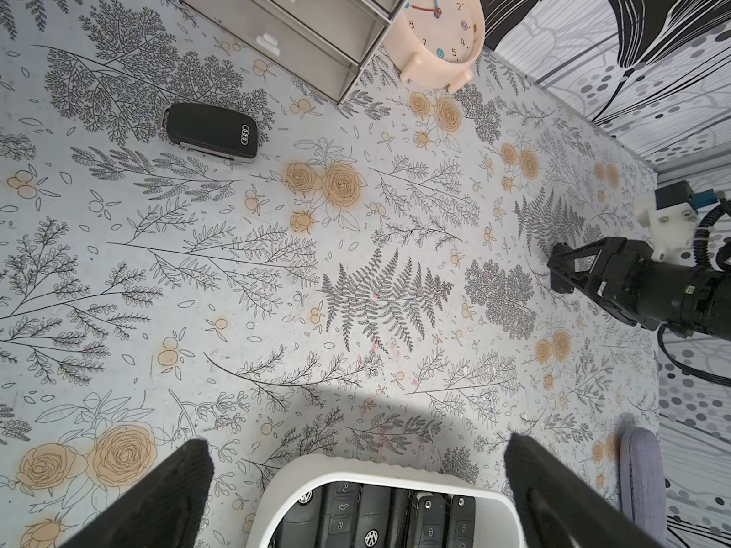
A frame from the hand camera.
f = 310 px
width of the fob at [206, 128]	35mm
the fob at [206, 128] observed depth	238mm
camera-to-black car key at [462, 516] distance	294mm
